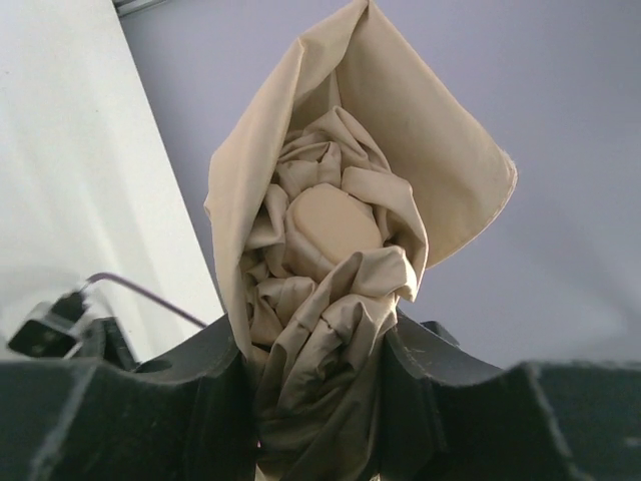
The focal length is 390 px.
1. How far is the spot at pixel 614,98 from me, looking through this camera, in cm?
Around 73.6 centimeters
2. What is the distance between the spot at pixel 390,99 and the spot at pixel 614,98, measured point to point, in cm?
Around 86.1 centimeters
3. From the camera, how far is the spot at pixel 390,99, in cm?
Around 10.5 centimeters
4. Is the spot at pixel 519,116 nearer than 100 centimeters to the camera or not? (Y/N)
Y
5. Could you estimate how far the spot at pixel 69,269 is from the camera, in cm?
Around 42.4 centimeters
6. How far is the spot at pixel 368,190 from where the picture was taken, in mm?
Around 101 millimeters
